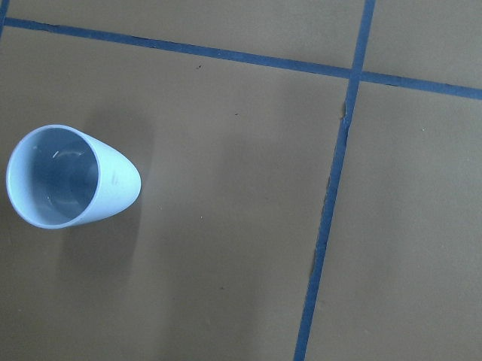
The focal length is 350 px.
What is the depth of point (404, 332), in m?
0.33
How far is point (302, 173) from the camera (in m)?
0.34
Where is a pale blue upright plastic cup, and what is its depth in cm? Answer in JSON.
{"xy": [121, 181], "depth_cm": 30.1}
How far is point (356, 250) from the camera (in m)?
0.33
